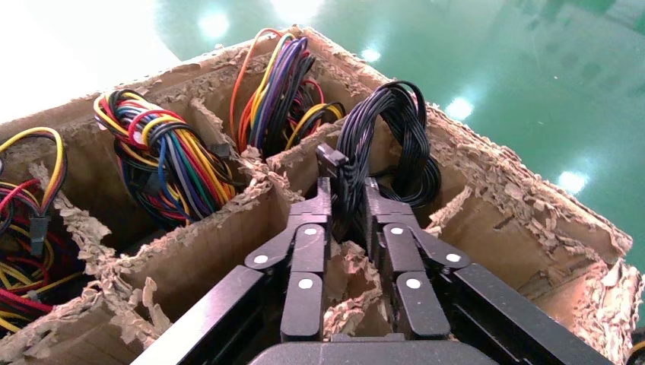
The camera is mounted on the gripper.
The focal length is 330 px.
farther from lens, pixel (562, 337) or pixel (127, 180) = pixel (127, 180)
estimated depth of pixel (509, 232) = 202 mm
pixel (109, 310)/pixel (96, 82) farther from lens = pixel (96, 82)
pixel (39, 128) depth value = 170 mm
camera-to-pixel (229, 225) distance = 178 mm
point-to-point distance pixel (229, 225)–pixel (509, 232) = 166 mm
